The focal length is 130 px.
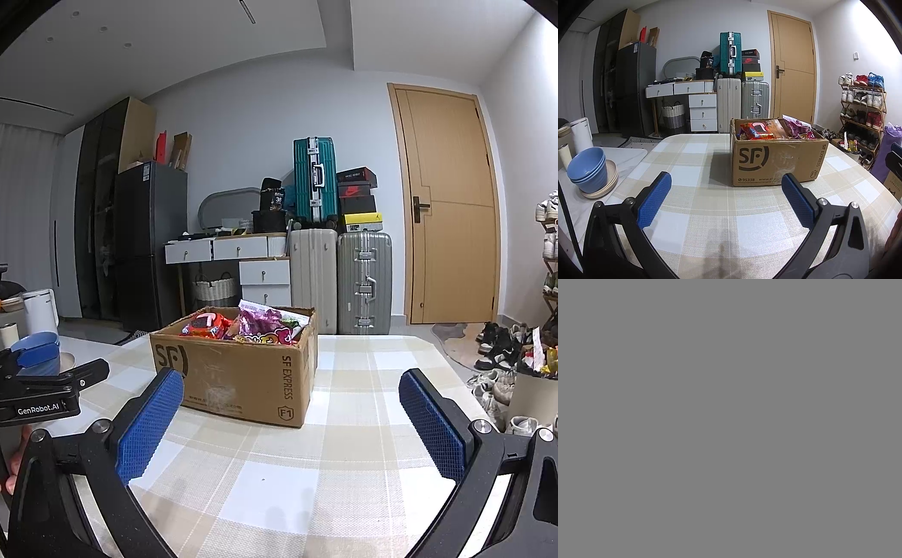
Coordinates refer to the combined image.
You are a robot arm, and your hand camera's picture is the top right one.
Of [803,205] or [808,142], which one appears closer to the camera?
[803,205]

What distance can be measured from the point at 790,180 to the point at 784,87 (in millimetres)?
2516

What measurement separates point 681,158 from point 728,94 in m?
1.40

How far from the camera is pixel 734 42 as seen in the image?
146.9 centimetres

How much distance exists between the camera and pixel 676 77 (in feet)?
6.19

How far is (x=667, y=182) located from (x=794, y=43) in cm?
294.6

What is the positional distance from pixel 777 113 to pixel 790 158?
2.32 meters

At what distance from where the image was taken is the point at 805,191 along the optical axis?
2.84 inches

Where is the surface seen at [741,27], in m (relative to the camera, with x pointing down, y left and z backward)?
(-1.943, -0.275, -1.778)

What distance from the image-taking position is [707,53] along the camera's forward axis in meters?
1.53

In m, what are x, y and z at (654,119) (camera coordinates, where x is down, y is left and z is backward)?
(-0.252, 1.136, -1.853)

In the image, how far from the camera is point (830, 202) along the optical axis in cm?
17.9

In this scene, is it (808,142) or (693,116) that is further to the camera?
(693,116)

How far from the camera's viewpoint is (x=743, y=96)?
5.431ft

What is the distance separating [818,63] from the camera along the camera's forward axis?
2021mm

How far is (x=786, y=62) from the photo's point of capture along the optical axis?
203.4cm

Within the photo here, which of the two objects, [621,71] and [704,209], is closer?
[704,209]
